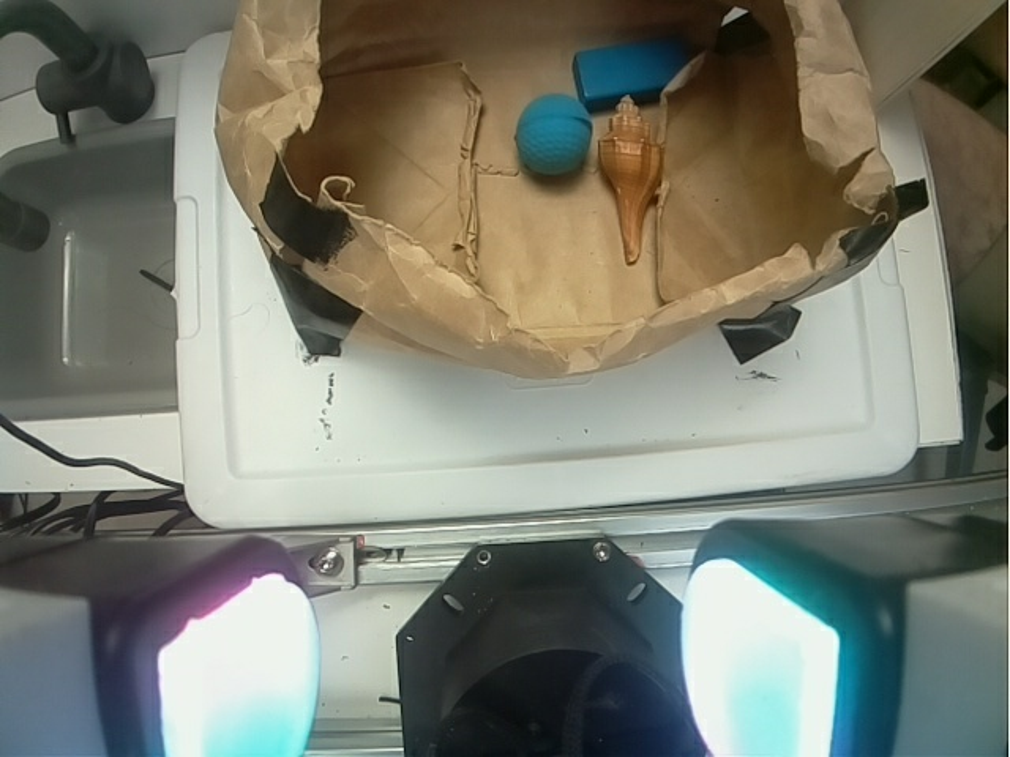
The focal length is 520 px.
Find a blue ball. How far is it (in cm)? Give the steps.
Location: (556, 131)
Opposite edges: (553, 95), (553, 177)
Size in the image = 177 - 95 = 82 px
Actual size ≈ 4.0 cm
Distance from the camera = focal length × actual size / size in the image = 520 × 4.0 / 82 = 25.4 cm
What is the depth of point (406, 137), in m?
0.289
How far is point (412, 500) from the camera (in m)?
0.278
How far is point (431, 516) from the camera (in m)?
0.278
